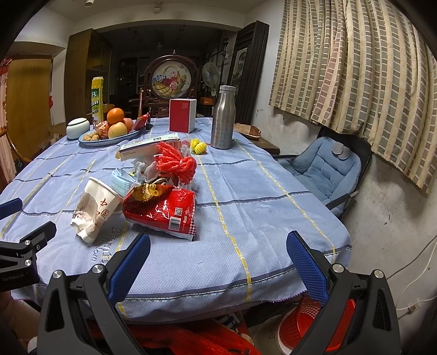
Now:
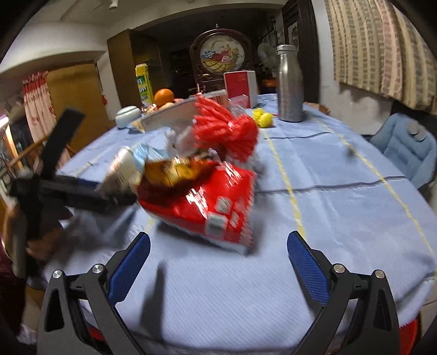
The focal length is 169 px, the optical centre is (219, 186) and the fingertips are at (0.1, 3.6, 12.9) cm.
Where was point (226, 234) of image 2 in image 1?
[181, 229]
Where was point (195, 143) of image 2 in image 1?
[158, 172]
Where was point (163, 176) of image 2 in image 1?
[142, 195]
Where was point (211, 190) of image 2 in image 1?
[170, 203]
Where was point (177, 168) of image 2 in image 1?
[149, 190]
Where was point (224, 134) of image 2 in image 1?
[176, 167]
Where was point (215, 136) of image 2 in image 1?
[171, 169]
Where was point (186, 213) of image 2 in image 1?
[156, 217]
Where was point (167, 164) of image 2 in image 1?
[144, 187]
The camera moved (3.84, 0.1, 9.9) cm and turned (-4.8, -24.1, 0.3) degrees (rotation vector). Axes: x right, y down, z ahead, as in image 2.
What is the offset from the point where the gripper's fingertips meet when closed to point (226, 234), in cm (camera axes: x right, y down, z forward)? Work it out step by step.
Same point in image 1: (181, 229)
Lens distortion: too large to triangulate
Depth by eye: about 12.7 cm
Right of the camera: about 0.5 cm
Down from the camera: about 3.8 cm
From the fingertips = (right, down, depth) - fingertips = (0.5, 3.8, 12.7) - (0.1, 3.6, 12.9) = (0.4, 0.2, -0.2) cm
Between the fingers? yes
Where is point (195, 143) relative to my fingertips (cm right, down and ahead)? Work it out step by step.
Same point in image 1: (158, 172)
Lens distortion: too large to triangulate
Depth by eye: about 15.8 cm
Right of the camera = (x - centre x) * depth / focal length = (195 - 219) * 15.8 / 169 = -2.2 cm
Down from the camera = (y - centre y) * depth / focal length = (143 - 186) * 15.8 / 169 = -4.0 cm
From the fingertips = (right, down, depth) - fingertips = (-2.2, -4.0, 15.8) - (0.1, 3.6, 12.9) = (-2.3, -7.6, 2.9) cm
Between the fingers? no
